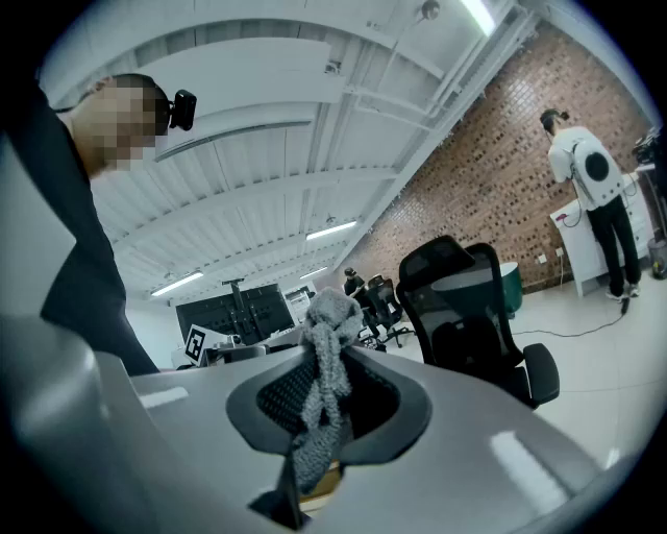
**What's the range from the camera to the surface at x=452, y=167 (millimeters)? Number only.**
1751

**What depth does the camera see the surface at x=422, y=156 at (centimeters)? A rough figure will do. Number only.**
205

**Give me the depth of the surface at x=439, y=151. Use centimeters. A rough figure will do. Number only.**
181

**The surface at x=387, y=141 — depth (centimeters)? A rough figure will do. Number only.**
197

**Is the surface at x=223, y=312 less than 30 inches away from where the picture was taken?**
No.

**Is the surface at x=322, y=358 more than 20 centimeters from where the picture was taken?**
No.

